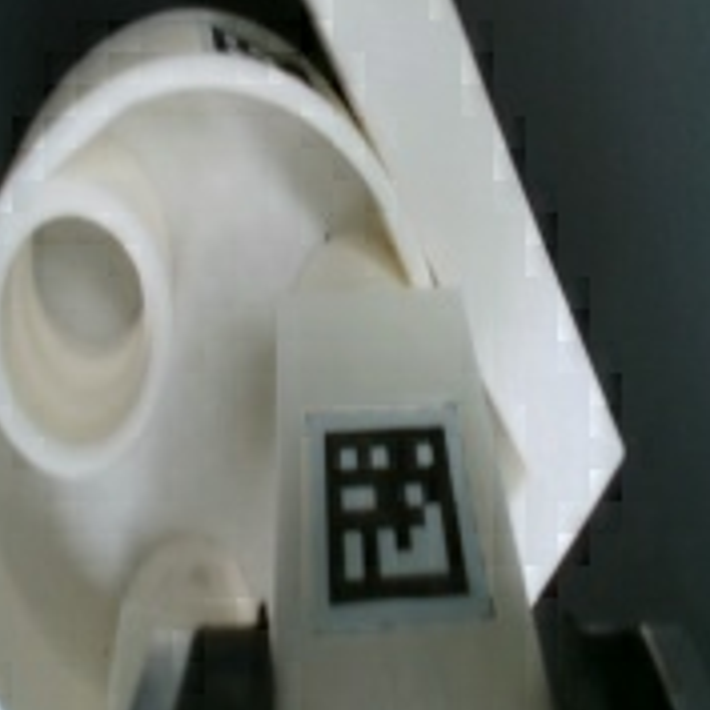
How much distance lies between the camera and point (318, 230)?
5.61 inches

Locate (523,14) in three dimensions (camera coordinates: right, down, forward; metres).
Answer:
(0.041, -0.047, 0.154)

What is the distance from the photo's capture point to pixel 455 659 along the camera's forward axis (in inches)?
2.88

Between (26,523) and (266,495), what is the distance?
53 mm

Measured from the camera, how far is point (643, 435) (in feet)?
0.652

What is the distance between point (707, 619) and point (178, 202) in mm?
202

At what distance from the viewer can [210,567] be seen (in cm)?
15.2

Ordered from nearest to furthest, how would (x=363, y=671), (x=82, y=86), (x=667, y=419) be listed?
(x=363, y=671), (x=82, y=86), (x=667, y=419)

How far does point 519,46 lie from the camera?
0.156 meters

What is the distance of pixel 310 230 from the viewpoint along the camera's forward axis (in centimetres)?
14.3

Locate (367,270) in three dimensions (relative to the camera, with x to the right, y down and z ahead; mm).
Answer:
(2, -10, 129)

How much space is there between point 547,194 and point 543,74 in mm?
19

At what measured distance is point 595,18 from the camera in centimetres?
16.0

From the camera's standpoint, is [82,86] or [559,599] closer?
[82,86]

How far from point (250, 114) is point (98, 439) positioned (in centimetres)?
4.9

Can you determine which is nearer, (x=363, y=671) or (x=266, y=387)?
(x=363, y=671)

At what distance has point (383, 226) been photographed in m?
0.128

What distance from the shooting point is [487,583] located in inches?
3.04

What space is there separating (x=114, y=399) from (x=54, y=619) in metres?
0.034

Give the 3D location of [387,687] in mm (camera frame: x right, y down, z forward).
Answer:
(4, 21, 72)

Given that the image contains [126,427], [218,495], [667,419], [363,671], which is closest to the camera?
[363,671]

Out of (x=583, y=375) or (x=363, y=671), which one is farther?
(x=583, y=375)

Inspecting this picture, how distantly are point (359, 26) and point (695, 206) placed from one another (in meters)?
0.120
